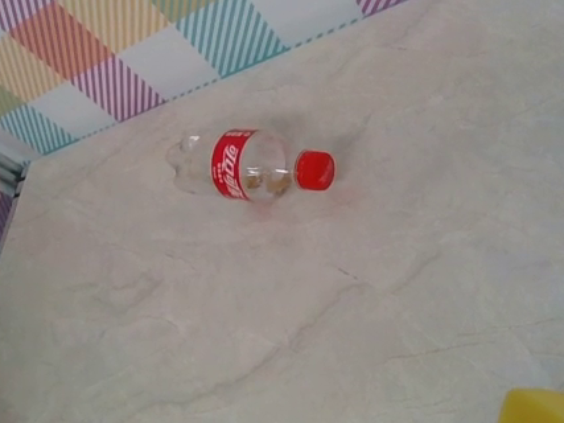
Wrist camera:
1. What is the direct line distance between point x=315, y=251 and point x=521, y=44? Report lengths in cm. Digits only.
21.5
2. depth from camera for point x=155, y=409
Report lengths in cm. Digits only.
42.4
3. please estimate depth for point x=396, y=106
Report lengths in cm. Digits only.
43.7
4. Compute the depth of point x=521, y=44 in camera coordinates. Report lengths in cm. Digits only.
40.3
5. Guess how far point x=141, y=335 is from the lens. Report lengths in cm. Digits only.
47.0
